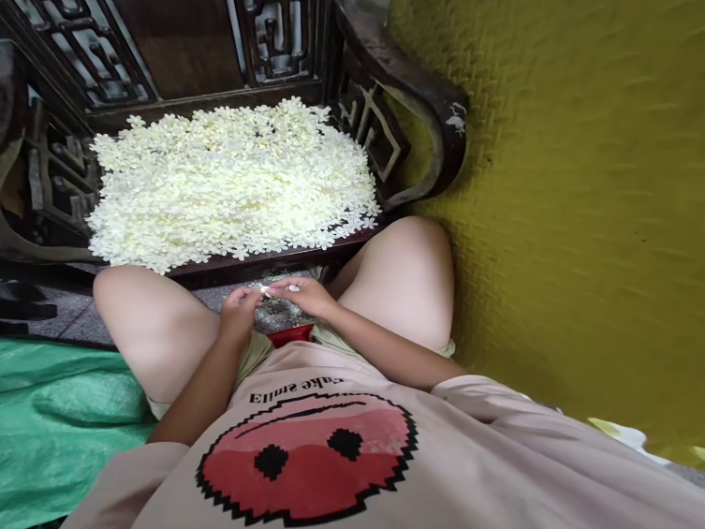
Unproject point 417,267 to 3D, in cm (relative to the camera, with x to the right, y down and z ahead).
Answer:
(8.9, 0.8, 46.3)

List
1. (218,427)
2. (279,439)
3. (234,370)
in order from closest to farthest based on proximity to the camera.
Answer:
1. (279,439)
2. (218,427)
3. (234,370)

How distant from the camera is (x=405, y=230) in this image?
0.493 m

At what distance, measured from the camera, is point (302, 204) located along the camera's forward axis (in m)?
0.541

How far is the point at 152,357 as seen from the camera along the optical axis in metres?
0.332

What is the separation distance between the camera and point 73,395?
38.8cm

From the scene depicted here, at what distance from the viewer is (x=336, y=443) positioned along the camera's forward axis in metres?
0.206

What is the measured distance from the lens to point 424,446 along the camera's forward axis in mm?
201

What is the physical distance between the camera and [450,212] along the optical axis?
522 millimetres

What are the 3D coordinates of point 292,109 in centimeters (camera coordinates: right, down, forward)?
(-14.1, -45.9, 68.7)

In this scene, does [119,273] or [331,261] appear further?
[331,261]

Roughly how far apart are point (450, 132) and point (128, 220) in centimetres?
50.1

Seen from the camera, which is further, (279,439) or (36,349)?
(36,349)

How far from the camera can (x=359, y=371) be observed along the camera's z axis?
0.369 m

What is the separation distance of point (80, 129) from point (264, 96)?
40.7cm

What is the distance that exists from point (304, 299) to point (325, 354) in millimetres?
103

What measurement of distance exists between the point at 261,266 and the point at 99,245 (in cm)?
44.1

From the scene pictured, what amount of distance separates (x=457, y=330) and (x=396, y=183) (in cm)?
37.3

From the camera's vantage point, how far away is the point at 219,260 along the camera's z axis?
1.749 ft

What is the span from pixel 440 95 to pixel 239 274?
0.692 metres

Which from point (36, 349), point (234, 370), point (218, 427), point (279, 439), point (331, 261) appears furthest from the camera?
point (331, 261)

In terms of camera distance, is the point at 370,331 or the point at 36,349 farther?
the point at 36,349

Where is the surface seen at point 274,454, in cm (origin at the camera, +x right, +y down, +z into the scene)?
(-5.7, 18.9, 19.9)
